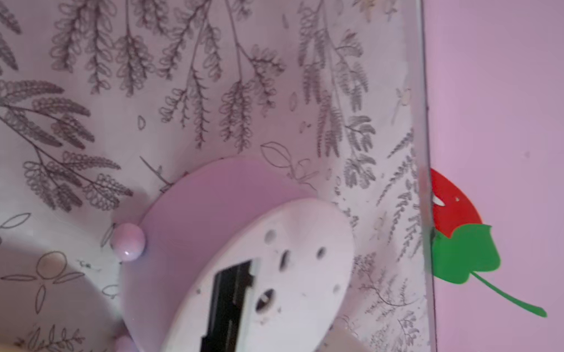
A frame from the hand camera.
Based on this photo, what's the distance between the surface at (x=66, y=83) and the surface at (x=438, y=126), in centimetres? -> About 22.8 cm.
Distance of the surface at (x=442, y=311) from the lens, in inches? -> About 17.3 in.
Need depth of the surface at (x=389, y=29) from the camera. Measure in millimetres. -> About 180 mm.
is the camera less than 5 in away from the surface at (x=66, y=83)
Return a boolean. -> True
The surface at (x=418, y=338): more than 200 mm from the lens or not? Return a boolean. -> True
